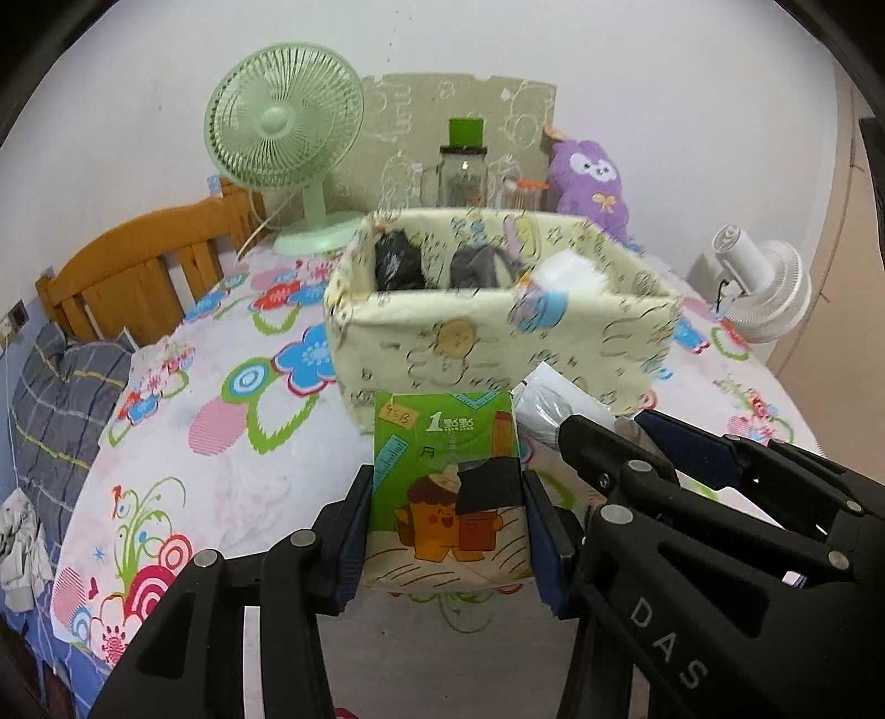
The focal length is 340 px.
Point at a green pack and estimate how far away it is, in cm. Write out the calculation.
Position in the image: (447, 500)
Endpoints: (373, 492), (520, 492)
Span in the image = 520 - 373 = 147 px
True span ~ 4.7 cm
Depth = focal length * true span / span in the image = 340 * 4.7 / 147 = 10.9 cm
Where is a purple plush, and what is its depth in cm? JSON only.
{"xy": [585, 173], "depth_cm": 45.5}
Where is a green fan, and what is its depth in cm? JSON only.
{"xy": [284, 115], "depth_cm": 26.9}
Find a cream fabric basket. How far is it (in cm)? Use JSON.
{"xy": [428, 340], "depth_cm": 15.6}
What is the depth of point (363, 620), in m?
0.132
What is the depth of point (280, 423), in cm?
22.0
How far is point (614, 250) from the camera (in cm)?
21.7
